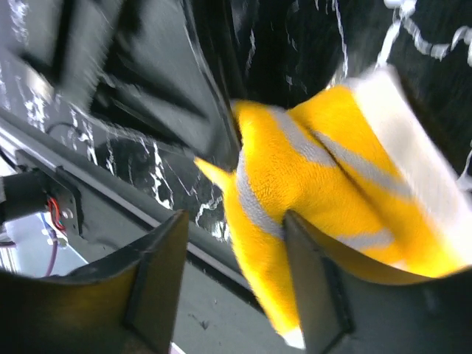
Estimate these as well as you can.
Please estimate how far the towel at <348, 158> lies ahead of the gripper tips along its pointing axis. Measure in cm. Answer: 1.2
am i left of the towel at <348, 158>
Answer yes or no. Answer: yes
